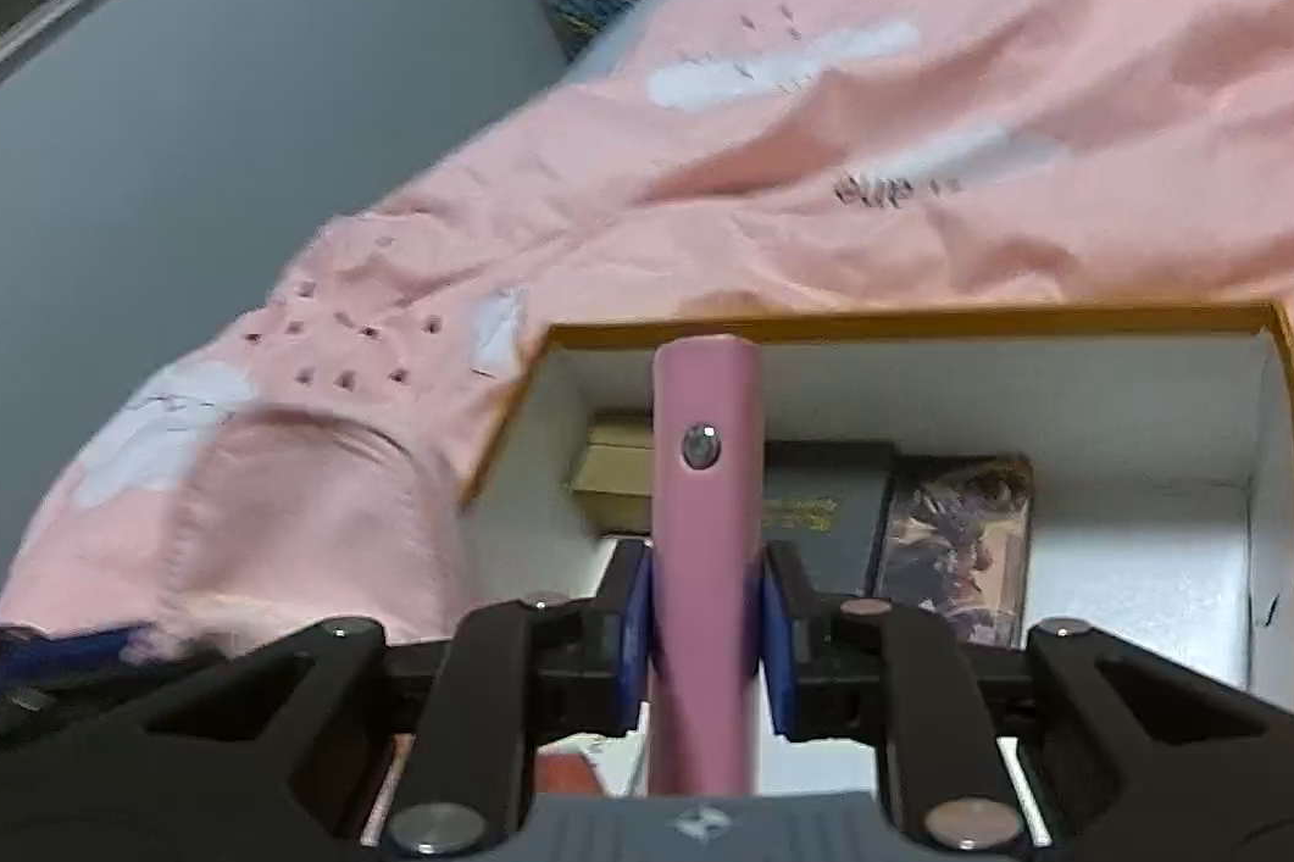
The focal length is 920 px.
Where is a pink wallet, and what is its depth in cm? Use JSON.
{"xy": [706, 501], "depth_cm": 12.6}
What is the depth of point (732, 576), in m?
0.124
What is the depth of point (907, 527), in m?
0.360
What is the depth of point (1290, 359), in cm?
24.3
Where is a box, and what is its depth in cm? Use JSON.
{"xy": [1292, 402], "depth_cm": 24.1}
